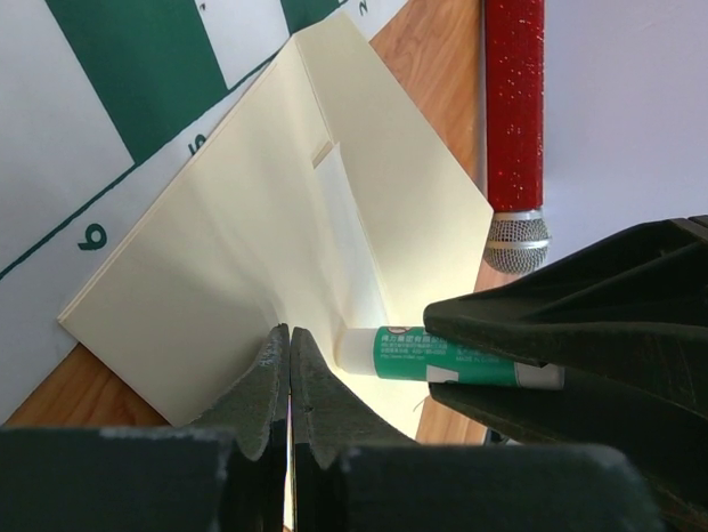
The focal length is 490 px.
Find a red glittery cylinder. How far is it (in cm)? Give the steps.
Location: (515, 99)
Endpoints: (486, 106), (542, 106)
Size in the image = 542 − 486 = 56 px
Real size ≈ 3.8 cm
Depth = focal length × real size / size in the image = 490 × 3.8 / 56 = 33.2 cm
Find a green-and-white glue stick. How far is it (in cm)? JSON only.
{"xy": [388, 353], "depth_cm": 17.4}
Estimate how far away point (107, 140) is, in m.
0.098
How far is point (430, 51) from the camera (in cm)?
26.2
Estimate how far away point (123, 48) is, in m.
0.099
